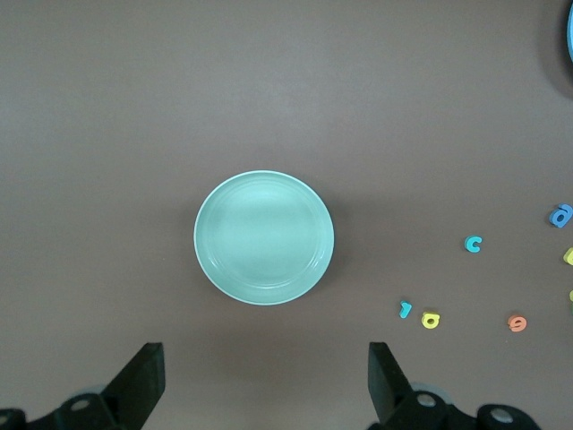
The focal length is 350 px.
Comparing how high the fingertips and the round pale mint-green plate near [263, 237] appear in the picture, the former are lower.
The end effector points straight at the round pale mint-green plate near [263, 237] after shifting 2.8 cm to the left and 0.4 cm up.
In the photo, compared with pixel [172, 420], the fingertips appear higher.
